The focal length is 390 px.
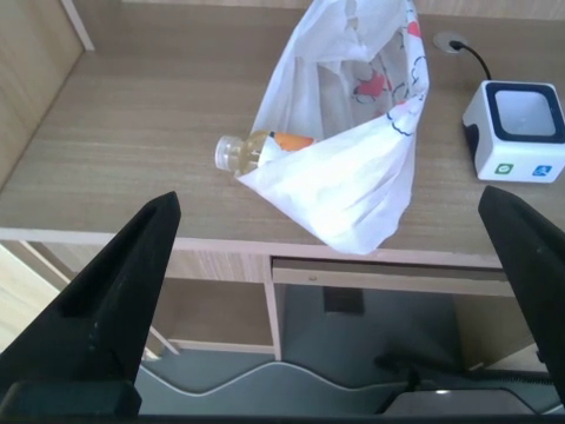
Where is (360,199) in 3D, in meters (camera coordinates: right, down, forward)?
(0.076, -0.012, 0.376)

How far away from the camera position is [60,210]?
0.435 meters

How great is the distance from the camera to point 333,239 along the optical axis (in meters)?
0.381

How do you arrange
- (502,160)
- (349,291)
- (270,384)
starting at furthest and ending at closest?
(349,291), (270,384), (502,160)

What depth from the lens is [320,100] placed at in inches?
20.22

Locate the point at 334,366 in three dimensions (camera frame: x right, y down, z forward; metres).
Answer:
(0.136, 0.401, 0.991)

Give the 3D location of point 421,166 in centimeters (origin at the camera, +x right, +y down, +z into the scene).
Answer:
(17.3, -5.6, 47.6)

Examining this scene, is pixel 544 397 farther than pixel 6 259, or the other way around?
pixel 544 397

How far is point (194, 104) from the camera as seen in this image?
0.537 meters

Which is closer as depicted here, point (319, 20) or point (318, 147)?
point (318, 147)

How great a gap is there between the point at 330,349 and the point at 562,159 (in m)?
0.748

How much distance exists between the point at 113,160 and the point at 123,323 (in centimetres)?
43.2

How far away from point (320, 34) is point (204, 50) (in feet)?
0.633

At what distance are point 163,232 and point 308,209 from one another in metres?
0.268

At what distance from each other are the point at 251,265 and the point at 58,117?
32.3 cm

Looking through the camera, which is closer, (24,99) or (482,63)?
(24,99)

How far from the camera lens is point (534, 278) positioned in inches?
3.76

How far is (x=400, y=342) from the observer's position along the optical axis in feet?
3.355

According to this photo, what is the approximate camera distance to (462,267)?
485mm

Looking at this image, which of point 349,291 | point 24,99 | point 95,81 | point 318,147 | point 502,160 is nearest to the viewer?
point 318,147

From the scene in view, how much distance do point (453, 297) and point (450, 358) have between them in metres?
0.175

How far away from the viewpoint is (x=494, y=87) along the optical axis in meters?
0.458

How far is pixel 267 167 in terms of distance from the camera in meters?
0.397
